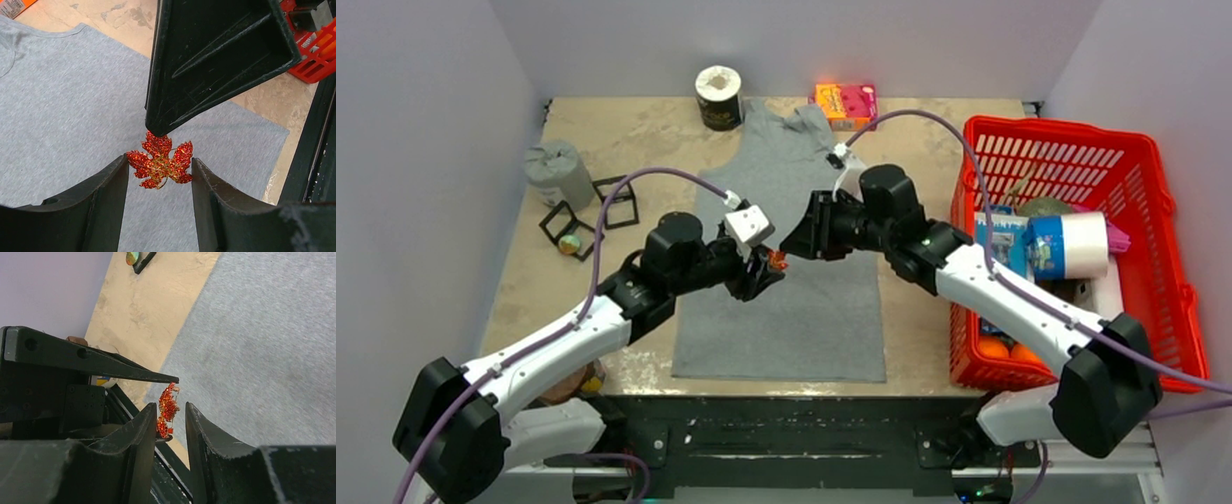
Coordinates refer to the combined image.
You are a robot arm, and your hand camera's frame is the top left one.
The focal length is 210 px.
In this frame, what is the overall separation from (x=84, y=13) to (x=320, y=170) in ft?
1.765

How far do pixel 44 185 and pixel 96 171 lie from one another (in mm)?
75

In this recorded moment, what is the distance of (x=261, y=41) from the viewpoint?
0.093m

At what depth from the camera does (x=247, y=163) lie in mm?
324

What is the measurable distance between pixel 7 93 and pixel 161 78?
37.4cm

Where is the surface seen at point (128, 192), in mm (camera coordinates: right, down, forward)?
(-64, 95, 298)

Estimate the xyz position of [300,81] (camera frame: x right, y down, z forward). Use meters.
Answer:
(0.253, -0.090, 0.394)

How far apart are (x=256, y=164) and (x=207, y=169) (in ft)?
0.798

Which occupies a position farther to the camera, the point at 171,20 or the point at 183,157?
the point at 183,157

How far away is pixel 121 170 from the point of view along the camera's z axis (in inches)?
4.61

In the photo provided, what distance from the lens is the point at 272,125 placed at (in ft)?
1.147

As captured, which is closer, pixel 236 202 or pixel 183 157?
pixel 236 202

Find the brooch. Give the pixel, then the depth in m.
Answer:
(160, 162), 0.136 m

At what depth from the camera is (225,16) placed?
89mm

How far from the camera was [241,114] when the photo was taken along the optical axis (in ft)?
1.173

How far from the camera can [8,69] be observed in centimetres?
36.7

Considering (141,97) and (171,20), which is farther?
(141,97)

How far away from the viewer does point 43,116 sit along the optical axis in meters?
0.337
